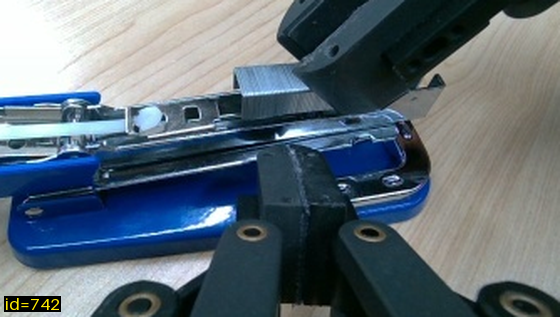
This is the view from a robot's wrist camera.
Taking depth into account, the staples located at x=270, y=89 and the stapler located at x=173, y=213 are 4.6cm apart.
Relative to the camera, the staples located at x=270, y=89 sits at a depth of 10.0cm.
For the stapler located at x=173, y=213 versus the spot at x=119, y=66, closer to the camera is the stapler located at x=173, y=213.
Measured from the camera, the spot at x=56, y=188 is 9.2cm away.
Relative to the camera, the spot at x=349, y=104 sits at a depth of 9.1cm.
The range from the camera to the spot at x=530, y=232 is 13.2cm.
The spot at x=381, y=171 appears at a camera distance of 12.0cm.
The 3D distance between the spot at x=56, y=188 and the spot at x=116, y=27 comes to 10.5cm.
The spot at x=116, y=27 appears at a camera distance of 16.8cm.
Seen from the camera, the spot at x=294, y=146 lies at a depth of 9.0cm.
